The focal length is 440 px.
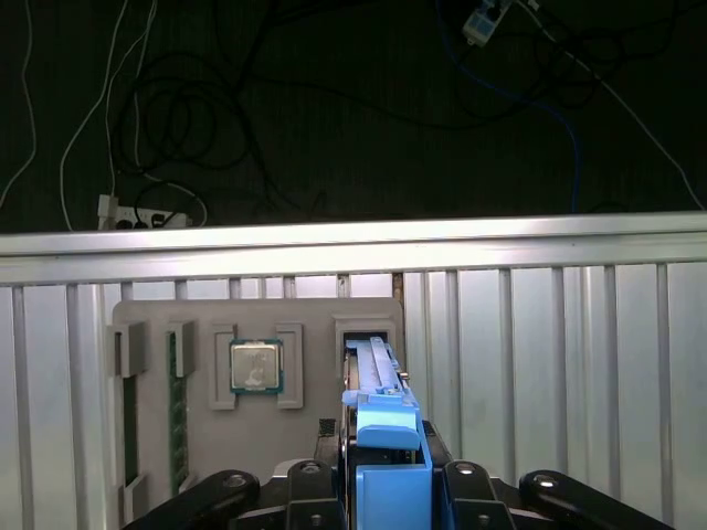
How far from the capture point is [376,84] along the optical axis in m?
1.141

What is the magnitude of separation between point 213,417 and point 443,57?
1.116 metres

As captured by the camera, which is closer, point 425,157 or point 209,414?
point 209,414

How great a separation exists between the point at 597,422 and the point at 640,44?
1235 mm

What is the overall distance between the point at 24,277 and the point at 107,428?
0.127 meters

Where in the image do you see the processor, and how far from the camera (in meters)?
(255,366), 0.300 meters

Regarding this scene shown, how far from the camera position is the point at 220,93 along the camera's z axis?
3.744 feet

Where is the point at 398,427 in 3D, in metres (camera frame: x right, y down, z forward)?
(0.013, 0.047, 0.129)

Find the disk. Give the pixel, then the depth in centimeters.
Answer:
(372, 370), 19.2 centimeters

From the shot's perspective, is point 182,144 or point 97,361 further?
point 182,144

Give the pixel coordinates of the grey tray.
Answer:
(309, 436)

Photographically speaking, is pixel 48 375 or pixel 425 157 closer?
pixel 48 375

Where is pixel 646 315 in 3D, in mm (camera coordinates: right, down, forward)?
(221, 34, 326)

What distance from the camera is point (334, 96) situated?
3.741 ft

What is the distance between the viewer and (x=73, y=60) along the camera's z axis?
1148mm

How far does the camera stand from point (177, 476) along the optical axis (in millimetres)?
294

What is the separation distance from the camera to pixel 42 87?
114.9 cm

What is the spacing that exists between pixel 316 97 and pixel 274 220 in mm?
339

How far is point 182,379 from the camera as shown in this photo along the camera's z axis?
0.304 m

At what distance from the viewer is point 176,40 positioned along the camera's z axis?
3.746ft
